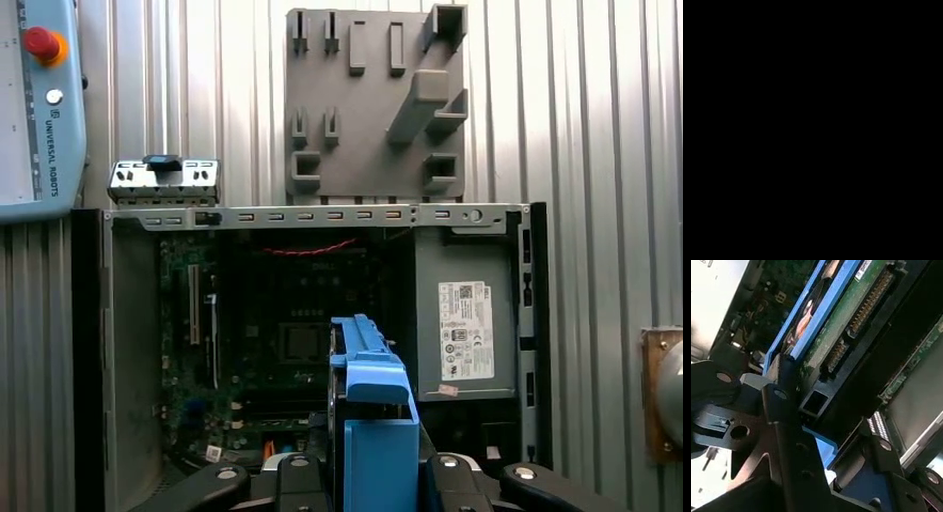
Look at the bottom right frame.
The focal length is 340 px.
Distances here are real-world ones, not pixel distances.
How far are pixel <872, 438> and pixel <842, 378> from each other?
2.8 centimetres.
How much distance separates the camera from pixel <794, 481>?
7.8 centimetres.
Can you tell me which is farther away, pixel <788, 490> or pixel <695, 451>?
Pixel <695, 451>.
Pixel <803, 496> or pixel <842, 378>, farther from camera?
Pixel <842, 378>.
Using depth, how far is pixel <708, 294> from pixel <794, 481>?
26.4 centimetres.
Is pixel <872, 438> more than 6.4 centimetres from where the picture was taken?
Yes.
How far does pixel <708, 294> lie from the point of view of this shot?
30.3 centimetres.
